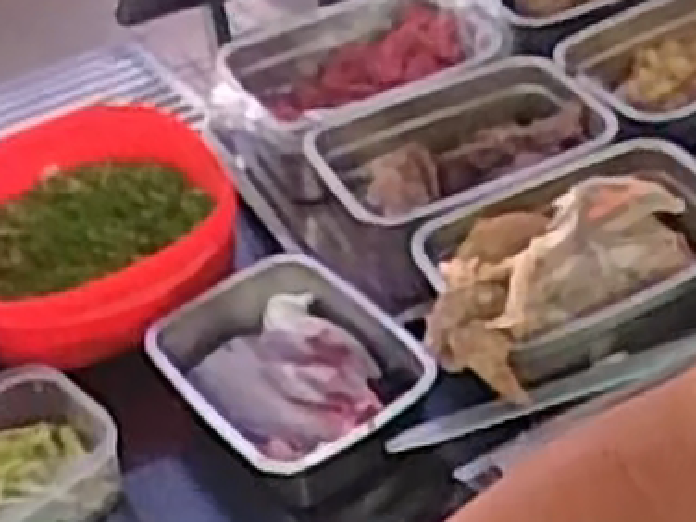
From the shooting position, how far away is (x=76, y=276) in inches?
41.98

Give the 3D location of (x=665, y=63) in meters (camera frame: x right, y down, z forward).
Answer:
(0.249, -0.155, 1.091)

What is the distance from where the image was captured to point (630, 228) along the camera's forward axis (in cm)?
87.9

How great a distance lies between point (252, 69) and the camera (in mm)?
1169

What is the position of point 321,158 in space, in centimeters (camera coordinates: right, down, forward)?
(-1.8, -7.4, 103.4)

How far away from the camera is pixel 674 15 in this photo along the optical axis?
1.094 m

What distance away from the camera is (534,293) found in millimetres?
852

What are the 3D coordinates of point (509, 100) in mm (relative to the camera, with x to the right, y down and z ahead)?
(121, -120, 1060)

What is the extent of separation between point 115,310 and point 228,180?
0.207 m

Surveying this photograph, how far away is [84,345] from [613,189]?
365 millimetres

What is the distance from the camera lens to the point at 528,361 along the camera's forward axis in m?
0.856

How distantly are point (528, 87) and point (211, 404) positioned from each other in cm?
34.0

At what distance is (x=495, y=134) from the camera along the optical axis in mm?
1053

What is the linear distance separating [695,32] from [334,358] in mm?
407

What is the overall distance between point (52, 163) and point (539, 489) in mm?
817

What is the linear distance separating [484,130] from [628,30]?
147 mm

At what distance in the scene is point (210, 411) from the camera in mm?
916

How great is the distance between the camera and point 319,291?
98.7cm
